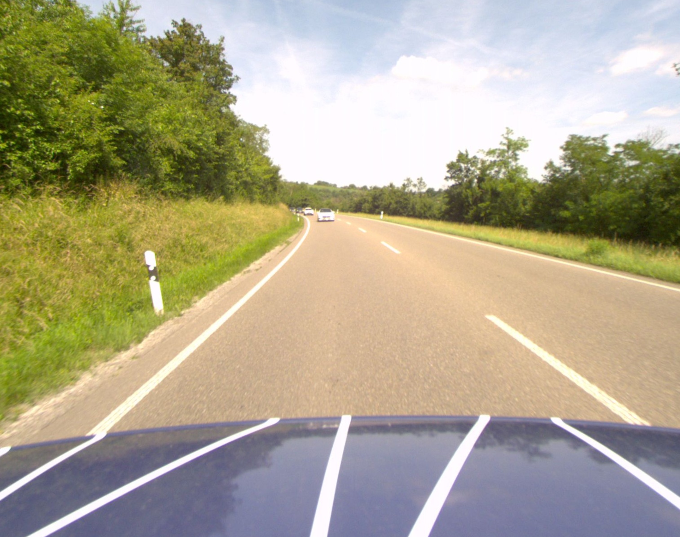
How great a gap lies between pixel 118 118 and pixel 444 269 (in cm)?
1115

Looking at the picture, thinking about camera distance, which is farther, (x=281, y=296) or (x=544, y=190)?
(x=544, y=190)

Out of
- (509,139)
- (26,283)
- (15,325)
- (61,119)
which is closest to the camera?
(15,325)

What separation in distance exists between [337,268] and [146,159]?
31.0ft

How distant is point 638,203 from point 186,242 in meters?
34.2

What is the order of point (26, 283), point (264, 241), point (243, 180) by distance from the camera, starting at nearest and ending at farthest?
point (26, 283) → point (264, 241) → point (243, 180)

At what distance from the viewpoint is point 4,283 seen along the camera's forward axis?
21.5 ft

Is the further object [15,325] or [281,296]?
[281,296]

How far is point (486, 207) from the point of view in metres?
59.9

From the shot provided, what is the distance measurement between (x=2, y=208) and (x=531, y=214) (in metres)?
44.6

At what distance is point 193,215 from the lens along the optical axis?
57.9ft

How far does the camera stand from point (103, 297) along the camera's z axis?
26.2 ft

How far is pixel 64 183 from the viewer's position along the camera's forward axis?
1097 cm

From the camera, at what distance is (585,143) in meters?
34.7

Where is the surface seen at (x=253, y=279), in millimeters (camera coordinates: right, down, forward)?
(-2126, 213, 10323)

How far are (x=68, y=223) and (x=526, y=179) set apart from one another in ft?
143

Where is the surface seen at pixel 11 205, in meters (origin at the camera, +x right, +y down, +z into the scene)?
(-6.70, -1.31, 8.40)

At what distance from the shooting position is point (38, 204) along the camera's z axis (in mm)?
8153

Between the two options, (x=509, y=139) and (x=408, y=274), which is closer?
(x=408, y=274)

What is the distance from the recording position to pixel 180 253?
1228 centimetres

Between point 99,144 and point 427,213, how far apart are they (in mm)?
70661

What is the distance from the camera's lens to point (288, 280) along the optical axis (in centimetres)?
977

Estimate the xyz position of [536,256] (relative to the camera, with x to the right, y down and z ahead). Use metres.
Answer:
(6.24, -0.43, 12.85)
